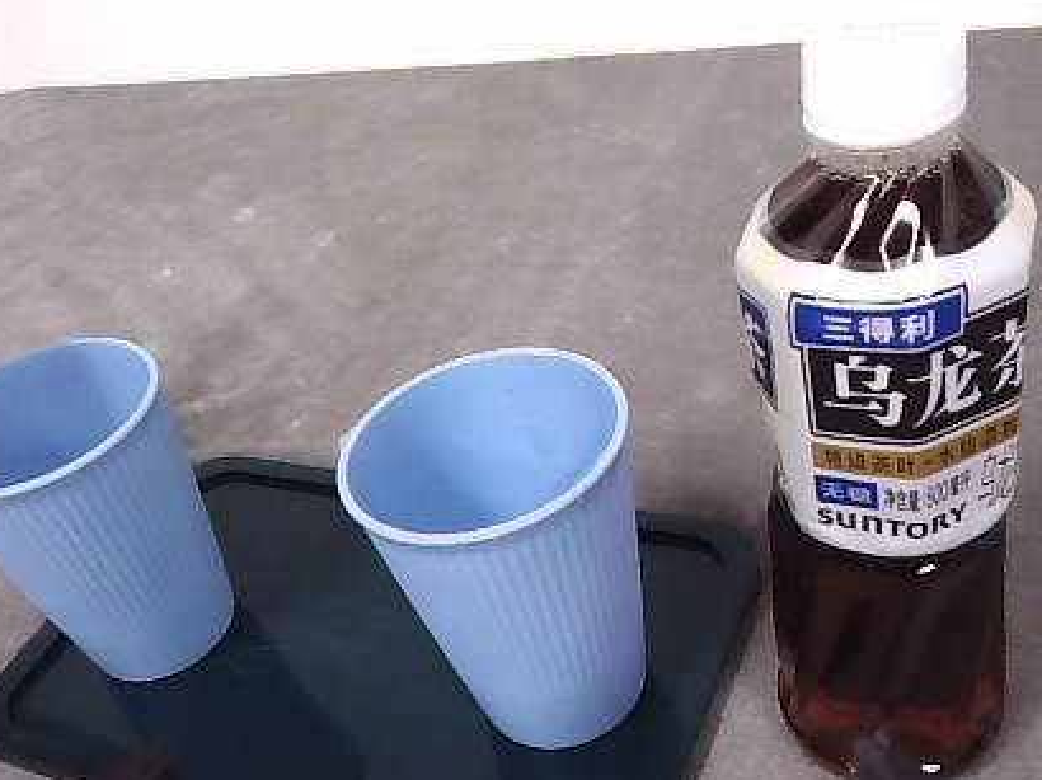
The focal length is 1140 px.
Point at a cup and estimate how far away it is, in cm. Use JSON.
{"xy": [31, 423], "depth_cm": 41.2}
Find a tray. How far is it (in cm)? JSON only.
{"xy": [326, 740], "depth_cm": 38.8}
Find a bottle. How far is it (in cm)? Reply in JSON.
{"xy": [885, 257], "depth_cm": 22.1}
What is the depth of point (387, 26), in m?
0.798
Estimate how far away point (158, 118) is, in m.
0.861
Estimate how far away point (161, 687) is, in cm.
42.4
